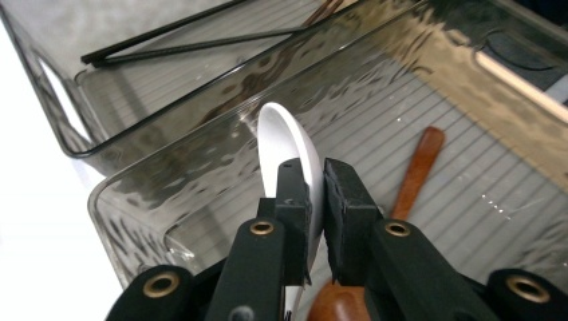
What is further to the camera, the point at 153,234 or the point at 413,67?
the point at 413,67

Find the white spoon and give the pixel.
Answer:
(288, 143)

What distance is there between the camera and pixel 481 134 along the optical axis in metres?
0.222

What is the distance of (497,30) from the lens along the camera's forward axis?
0.632 feet

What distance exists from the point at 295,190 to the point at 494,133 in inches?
8.43

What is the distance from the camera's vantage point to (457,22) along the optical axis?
0.210 m

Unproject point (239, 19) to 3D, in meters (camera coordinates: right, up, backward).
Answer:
(-0.044, 0.140, -0.288)

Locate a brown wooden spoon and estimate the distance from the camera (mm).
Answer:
[417,171], 201 mm

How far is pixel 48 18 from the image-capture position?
215 millimetres

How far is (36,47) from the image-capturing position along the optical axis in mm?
200

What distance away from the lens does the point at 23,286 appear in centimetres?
18.0

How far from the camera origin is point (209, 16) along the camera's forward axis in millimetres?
290

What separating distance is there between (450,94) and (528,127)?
58 millimetres

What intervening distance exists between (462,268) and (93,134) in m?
0.254

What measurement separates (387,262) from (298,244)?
0.071ft

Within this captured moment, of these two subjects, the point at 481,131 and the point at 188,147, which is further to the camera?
the point at 481,131

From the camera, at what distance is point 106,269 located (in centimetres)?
18.3

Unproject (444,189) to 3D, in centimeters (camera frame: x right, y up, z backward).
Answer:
(11.1, -2.0, -20.1)

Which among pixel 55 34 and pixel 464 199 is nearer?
pixel 464 199
